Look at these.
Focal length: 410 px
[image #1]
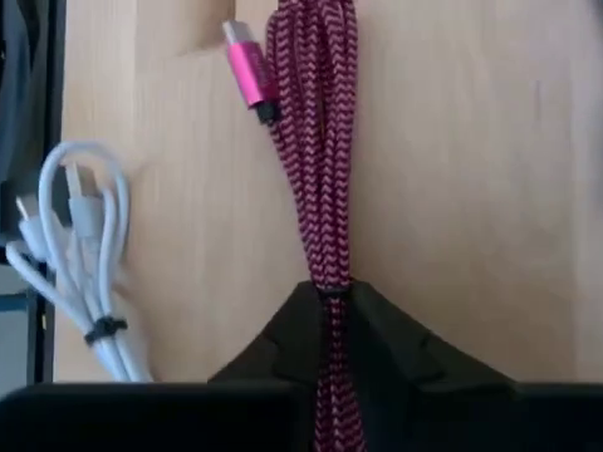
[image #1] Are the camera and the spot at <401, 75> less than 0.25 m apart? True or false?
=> True
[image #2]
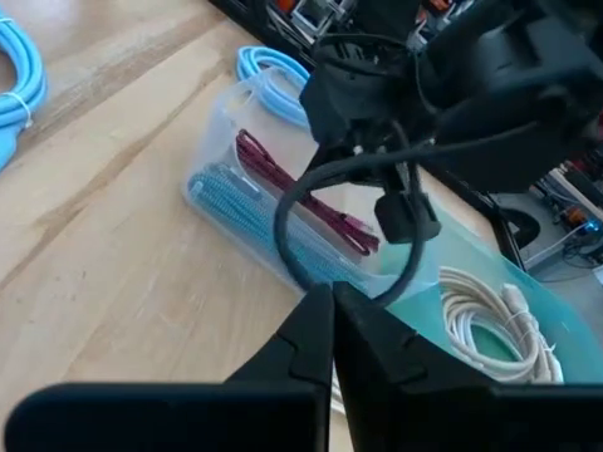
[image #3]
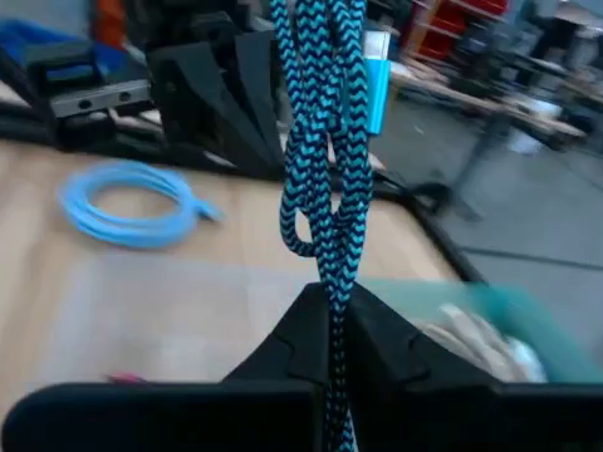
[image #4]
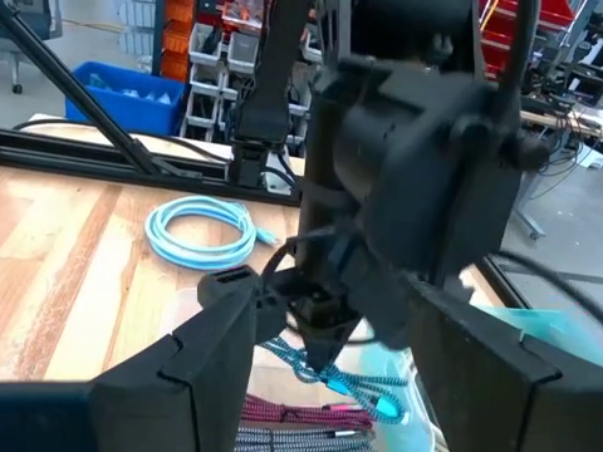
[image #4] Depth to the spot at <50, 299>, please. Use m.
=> Seen from the camera, the spot at <50, 299> lies at a depth of 0.387 m.
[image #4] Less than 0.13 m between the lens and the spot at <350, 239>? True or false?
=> False
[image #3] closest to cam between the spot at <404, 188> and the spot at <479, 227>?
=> Looking at the spot at <404, 188> and the spot at <479, 227>, the camera sits closer to the spot at <404, 188>.
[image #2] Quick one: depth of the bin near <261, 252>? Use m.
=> The bin near <261, 252> is at a depth of 0.315 m.
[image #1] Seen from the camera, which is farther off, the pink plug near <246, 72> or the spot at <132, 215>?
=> Of the pink plug near <246, 72> and the spot at <132, 215>, the camera is farther from the spot at <132, 215>.
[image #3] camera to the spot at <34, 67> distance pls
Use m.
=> The depth of the spot at <34, 67> is 0.180 m.
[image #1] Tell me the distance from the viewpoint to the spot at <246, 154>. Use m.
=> Seen from the camera, the spot at <246, 154> lies at a depth of 0.138 m.
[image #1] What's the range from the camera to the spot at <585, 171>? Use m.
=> The z-distance from the camera to the spot at <585, 171> is 0.097 m.
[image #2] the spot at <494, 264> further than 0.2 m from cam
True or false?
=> True
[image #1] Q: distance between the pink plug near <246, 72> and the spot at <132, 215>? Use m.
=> Straight-line distance, the pink plug near <246, 72> to the spot at <132, 215>: 0.077 m.
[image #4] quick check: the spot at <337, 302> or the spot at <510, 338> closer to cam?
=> In the depth comparison of the spot at <337, 302> and the spot at <510, 338>, the closer one is the spot at <510, 338>.
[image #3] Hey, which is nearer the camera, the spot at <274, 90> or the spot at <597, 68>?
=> Of the two, the spot at <274, 90> and the spot at <597, 68>, the one nearest the camera is the spot at <274, 90>.
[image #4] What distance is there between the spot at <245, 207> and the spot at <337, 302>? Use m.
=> In the real scene, the spot at <245, 207> and the spot at <337, 302> are separated by 0.376 m, point to point.
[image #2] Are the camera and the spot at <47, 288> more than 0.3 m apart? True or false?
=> False
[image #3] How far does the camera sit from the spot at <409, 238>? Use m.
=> The distance between the lens and the spot at <409, 238> is 0.607 m.
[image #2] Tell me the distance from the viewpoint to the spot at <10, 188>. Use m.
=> The distance between the lens and the spot at <10, 188> is 0.228 m.
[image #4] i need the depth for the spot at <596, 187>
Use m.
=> By my estimate, the spot at <596, 187> is 4.178 m from the camera.
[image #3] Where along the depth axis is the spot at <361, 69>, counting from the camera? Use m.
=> The estimated depth of the spot at <361, 69> from the camera is 0.091 m.
